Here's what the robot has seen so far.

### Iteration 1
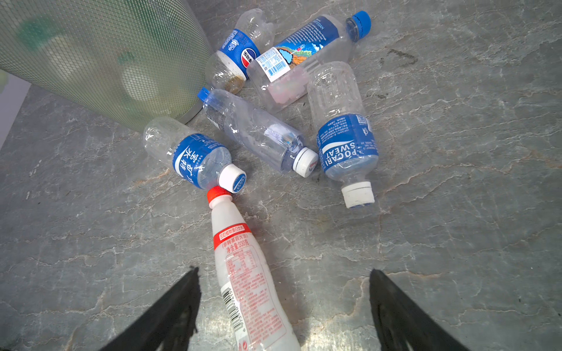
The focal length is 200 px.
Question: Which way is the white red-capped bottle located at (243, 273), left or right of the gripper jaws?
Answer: left


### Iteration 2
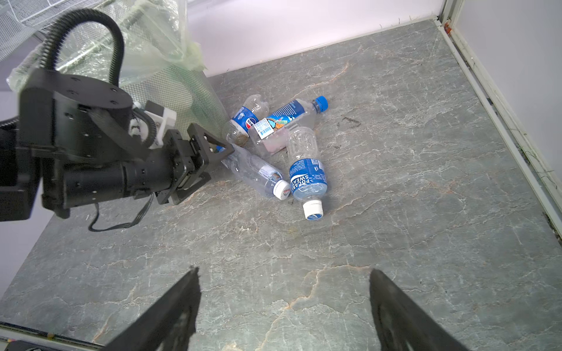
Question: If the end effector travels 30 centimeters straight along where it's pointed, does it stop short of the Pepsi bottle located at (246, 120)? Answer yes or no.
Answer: Yes

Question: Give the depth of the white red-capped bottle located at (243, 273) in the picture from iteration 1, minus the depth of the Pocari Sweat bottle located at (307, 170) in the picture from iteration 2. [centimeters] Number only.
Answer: -13.2


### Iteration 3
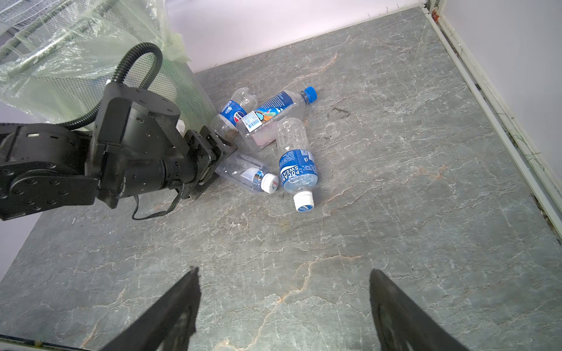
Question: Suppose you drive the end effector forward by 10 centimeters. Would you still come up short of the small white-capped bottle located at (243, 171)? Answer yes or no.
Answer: Yes

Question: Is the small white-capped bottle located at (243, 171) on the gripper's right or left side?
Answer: left


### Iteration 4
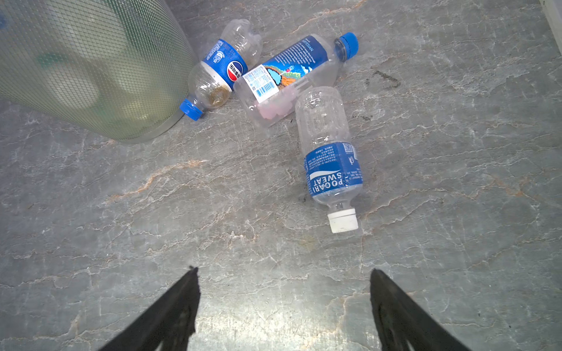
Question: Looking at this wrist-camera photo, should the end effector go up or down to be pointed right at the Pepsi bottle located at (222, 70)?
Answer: up


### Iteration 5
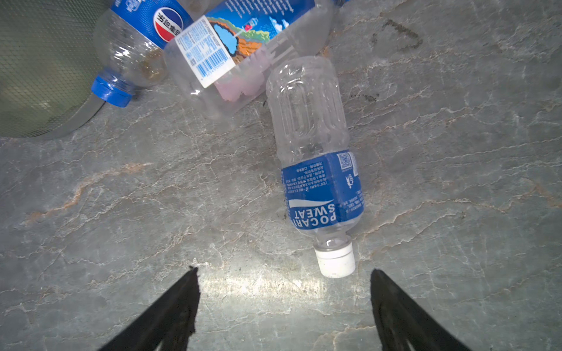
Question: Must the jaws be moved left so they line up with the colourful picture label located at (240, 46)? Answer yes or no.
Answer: Yes

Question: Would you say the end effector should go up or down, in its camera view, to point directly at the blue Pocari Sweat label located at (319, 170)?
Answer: up


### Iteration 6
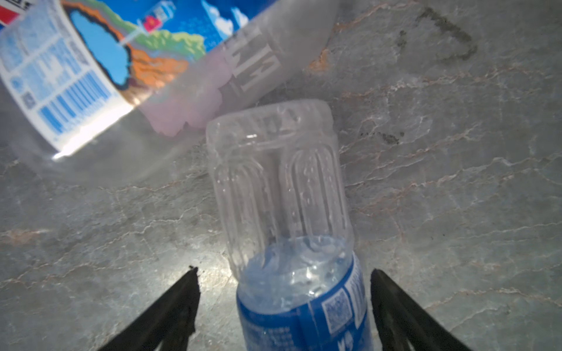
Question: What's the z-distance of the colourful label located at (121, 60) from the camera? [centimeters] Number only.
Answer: 6.3

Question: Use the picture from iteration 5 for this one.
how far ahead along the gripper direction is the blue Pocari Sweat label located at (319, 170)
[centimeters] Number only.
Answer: 6.3

